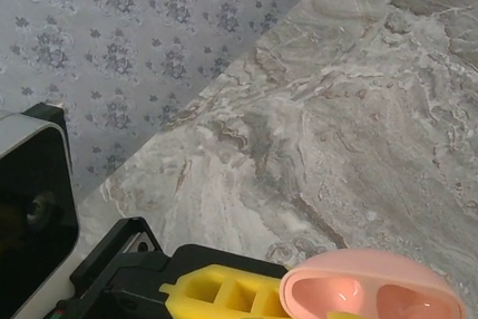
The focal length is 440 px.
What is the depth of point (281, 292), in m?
0.12
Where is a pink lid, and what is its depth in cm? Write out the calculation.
Location: (383, 287)
Edge pixels: (285, 276), (463, 305)
Size in the image = sqrt((463 - 285)**2 + (305 - 276)**2) = 180 px
True size ~ 4.5 cm
Distance from the camera = focal length * true size / size in the image = 440 * 4.5 / 180 = 11.0 cm
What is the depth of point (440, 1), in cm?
56.0
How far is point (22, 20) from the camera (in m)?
0.53
